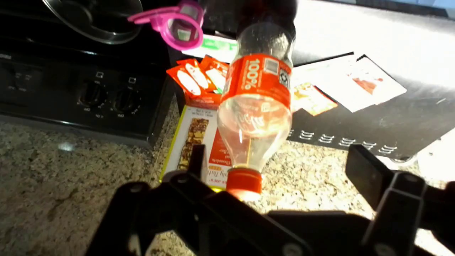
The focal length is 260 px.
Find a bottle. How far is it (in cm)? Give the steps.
Position in the image: (255, 115)
Opposite edges: (218, 108), (290, 111)
Apparent size = √((290 − 218)² + (111 − 108)²) = 72 px
True size ≈ 6.5 cm
Distance from the camera = focal length × true size / apparent size = 260 × 6.5 / 72 = 23.5 cm
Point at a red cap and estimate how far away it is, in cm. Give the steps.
Position in the image: (244, 186)
Opposite edges: (226, 182), (261, 185)
Apparent size = √((261 − 226)² + (185 − 182)²) = 35 px
True size ≈ 2.7 cm
Distance from the camera = focal length × true size / apparent size = 260 × 2.7 / 35 = 20.1 cm
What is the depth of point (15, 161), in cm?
56.7
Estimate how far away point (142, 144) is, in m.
0.570
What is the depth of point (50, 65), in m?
0.580
